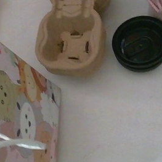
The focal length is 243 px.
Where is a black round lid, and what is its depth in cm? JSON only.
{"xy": [142, 42], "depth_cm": 39.7}
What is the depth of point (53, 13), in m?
0.398
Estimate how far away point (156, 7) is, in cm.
36.0
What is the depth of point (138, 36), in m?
0.404
